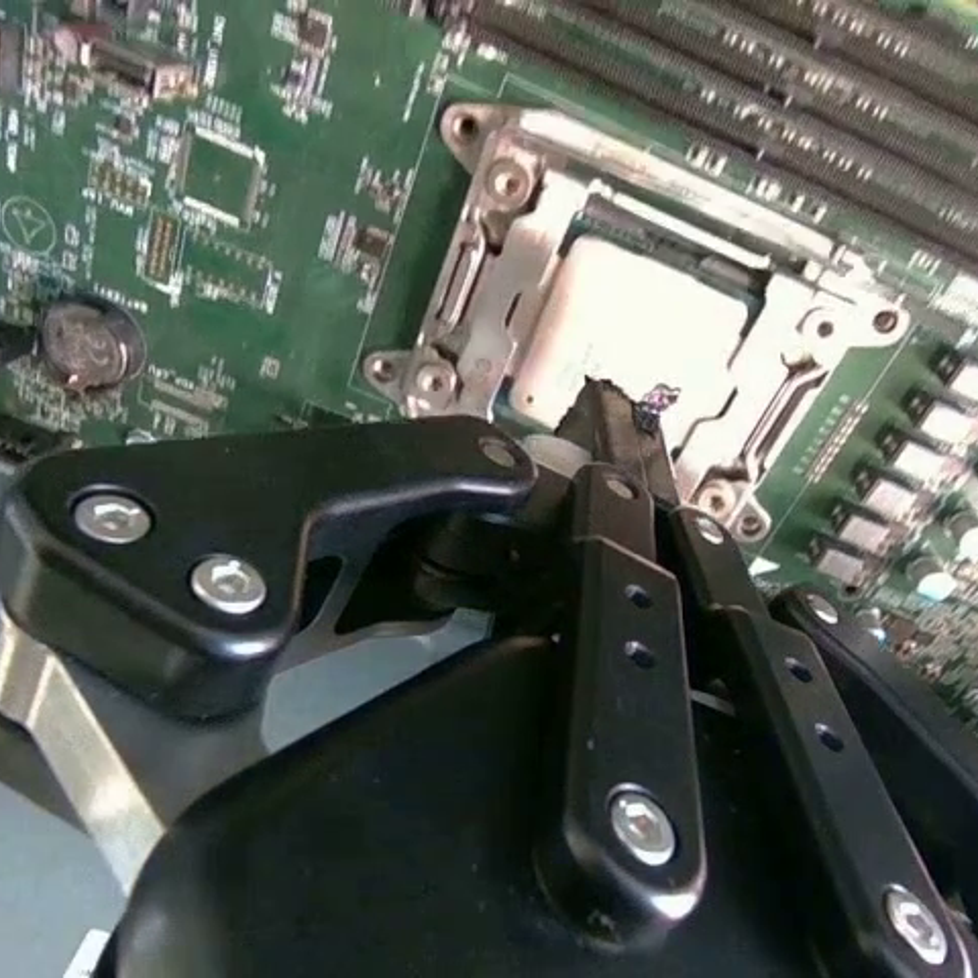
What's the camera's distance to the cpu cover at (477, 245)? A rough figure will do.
~16 centimetres
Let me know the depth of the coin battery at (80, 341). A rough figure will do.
~18 centimetres
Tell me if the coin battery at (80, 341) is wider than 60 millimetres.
Nope
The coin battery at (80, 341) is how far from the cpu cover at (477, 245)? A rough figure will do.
~10 centimetres
